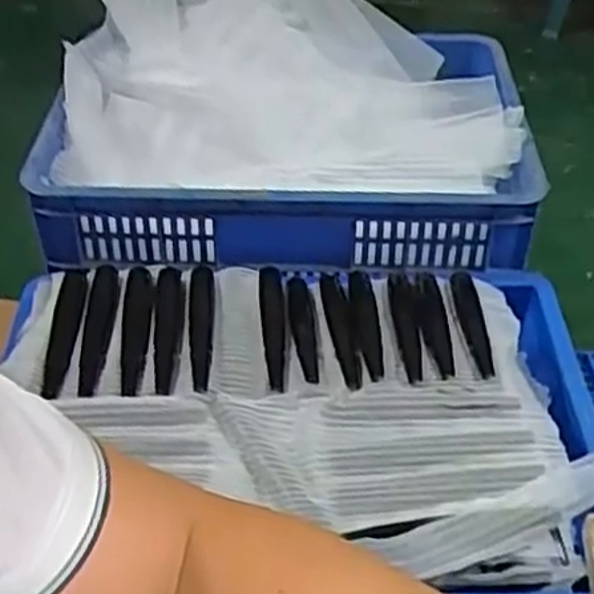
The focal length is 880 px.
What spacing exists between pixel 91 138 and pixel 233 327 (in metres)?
0.31

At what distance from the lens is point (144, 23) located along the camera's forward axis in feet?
3.80

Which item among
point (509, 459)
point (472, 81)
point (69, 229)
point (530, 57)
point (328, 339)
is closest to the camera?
point (509, 459)

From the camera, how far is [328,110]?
1.17 meters

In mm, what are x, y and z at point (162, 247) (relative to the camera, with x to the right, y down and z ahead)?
(-153, -56, 1001)

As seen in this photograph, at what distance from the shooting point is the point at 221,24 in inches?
46.30

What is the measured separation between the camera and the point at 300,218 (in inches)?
38.39

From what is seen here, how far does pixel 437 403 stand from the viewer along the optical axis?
0.81m

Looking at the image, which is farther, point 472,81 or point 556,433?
point 472,81

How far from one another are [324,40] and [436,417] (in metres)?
0.59

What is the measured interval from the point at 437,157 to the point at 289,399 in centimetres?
42.9

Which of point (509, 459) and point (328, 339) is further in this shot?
point (328, 339)

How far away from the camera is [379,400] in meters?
0.81

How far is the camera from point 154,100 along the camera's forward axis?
1.07 meters

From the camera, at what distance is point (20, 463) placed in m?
0.32

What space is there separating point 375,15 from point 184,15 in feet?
0.86

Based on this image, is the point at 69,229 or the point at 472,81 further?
the point at 472,81

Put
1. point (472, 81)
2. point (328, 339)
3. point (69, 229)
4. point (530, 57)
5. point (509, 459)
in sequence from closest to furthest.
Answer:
1. point (509, 459)
2. point (328, 339)
3. point (69, 229)
4. point (472, 81)
5. point (530, 57)

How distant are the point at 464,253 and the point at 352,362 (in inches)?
10.75

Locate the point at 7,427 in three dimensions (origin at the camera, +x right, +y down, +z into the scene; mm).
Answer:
(-104, 46, 319)

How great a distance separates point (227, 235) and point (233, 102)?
0.925 ft

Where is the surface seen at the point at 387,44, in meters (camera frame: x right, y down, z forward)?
(0.123, -0.345, 1.181)

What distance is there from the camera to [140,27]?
3.798 feet
